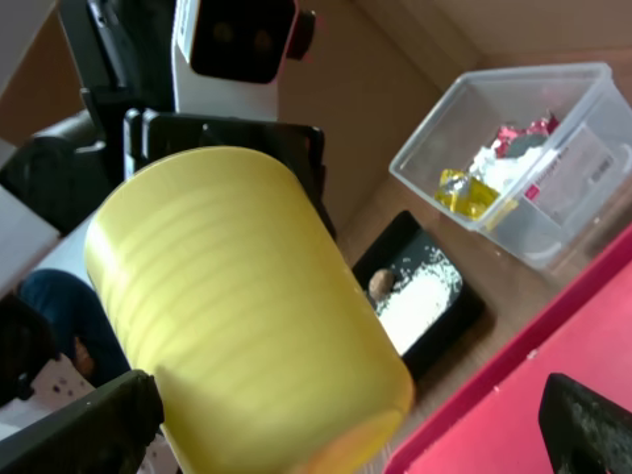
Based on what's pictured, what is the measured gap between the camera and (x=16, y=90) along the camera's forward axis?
889 millimetres

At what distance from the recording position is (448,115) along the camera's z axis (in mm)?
629

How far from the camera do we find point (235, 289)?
101mm

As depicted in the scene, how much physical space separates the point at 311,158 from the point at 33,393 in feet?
1.214

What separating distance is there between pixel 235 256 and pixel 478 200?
430 millimetres

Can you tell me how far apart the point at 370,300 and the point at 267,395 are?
1.884 ft

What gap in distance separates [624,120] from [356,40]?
0.620m

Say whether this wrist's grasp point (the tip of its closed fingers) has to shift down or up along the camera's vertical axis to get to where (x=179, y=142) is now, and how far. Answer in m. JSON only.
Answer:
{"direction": "up", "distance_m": 0.074}

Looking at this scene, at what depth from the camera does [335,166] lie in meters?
0.935

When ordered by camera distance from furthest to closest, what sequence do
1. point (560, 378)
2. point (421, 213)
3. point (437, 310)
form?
1. point (421, 213)
2. point (437, 310)
3. point (560, 378)

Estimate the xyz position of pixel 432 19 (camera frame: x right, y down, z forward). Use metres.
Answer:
(0.228, -0.425, 0.814)

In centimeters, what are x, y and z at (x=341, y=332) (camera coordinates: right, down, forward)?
(0.6, 2.3, 10.2)

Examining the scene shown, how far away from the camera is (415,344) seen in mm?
451

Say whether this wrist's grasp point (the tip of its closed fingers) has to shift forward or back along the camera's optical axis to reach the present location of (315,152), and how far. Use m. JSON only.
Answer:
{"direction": "forward", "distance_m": 0.143}

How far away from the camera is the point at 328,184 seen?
3.115ft

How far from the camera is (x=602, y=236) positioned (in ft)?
1.210

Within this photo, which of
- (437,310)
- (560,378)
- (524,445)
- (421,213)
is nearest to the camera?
(560,378)

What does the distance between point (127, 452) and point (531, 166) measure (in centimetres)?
36.4

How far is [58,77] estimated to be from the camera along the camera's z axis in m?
0.887

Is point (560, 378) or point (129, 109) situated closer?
point (560, 378)

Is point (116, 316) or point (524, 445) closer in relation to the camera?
point (116, 316)

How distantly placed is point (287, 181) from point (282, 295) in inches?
1.61

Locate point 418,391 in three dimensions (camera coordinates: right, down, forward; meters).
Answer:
(0.113, 0.170, 0.462)

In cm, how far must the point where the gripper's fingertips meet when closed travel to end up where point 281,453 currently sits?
1.8

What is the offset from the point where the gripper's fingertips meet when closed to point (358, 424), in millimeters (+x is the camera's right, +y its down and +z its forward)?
(3, 7, -1)

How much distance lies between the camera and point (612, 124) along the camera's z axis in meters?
0.353
